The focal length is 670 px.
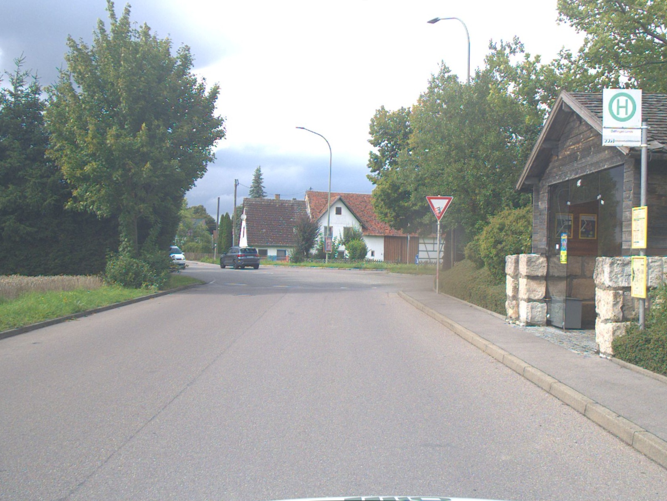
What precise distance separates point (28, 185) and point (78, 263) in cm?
347

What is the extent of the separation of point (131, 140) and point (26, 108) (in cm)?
818

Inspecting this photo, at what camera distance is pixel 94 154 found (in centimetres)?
2368

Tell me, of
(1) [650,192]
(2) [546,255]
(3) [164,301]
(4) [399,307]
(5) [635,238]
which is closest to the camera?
(1) [650,192]

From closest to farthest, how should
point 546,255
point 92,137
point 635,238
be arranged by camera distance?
point 635,238
point 546,255
point 92,137

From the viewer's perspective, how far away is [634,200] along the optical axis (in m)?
8.97

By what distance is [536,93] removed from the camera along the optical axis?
18023mm

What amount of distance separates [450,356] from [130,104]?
1653 centimetres

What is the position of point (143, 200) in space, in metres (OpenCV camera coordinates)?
(-7.68, -1.92, 27.61)

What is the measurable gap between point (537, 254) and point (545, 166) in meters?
1.64

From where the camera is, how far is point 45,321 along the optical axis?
45.3ft

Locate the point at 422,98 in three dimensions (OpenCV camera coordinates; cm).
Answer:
(324, -529, 2448)

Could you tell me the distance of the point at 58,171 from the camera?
91.6 feet

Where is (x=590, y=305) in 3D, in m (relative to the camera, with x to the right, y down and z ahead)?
(5.10, 1.05, 13.16)

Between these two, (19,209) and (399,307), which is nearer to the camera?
(399,307)

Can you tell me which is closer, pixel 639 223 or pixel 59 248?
pixel 639 223

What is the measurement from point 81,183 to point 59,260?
5665 millimetres

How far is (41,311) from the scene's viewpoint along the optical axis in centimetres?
1421

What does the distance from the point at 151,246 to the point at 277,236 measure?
50741 millimetres

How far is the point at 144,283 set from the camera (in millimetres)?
23811

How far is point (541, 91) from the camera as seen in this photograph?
18.1 m

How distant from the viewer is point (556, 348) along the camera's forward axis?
9561 mm

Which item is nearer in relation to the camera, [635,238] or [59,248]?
[635,238]
